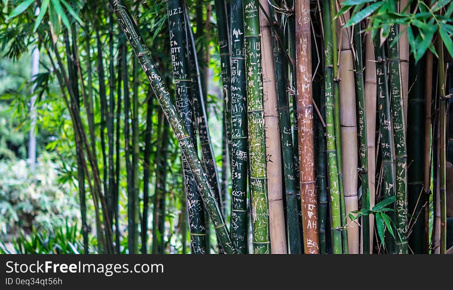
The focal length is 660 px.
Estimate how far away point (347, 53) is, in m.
3.056
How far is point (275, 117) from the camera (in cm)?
310.0
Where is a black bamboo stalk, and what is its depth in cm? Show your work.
Pixel: (363, 136)
Edge pixels: (358, 25), (367, 253)
Size in the image = √((367 − 358)² + (253 − 25)²) = 228 px
Real size ≈ 106.2 cm
Depth = focal length × real size / size in the image = 660 × 106.2 / 228 = 307.4 cm
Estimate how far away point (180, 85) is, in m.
3.291
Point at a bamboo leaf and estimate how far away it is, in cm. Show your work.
Pixel: (380, 227)
Edge pixels: (378, 212), (383, 243)
Size in the image = √((383 − 378)² + (243 − 212)²) = 31 px
Real size ≈ 13.8 cm
Depth = focal length × real size / size in the image = 660 × 13.8 / 31 = 293.8 cm
